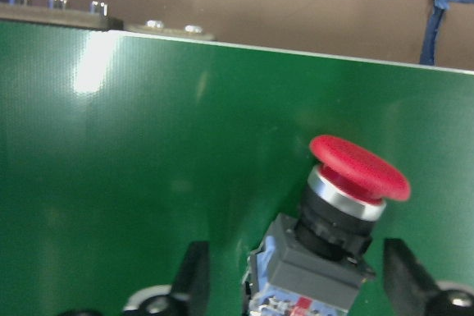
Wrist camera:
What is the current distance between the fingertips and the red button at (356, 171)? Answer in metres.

0.045 metres

